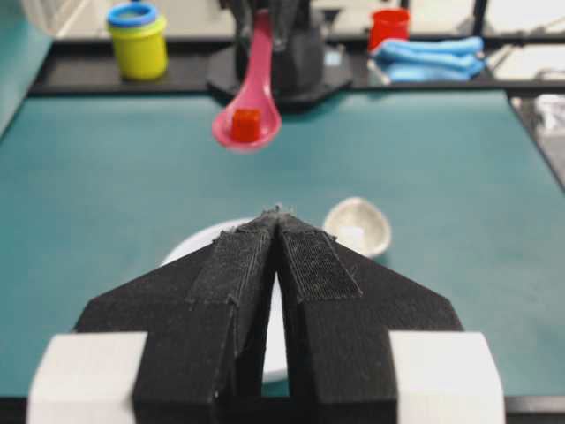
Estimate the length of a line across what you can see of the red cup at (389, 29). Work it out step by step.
Physical size ≈ 5.7 cm
Edge pixels: (372, 29), (408, 29)
Size in the image = 408 - 372 = 36 px
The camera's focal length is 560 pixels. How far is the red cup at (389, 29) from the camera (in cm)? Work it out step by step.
Depth = focal length × physical size / size in the image = 560 × 5.7 / 36 = 88.7 cm
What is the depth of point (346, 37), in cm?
91.6
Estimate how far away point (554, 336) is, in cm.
45.7
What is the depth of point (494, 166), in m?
0.652
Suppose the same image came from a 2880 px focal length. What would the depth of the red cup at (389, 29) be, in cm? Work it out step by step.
Depth = focal length × physical size / size in the image = 2880 × 5.7 / 36 = 456.0 cm
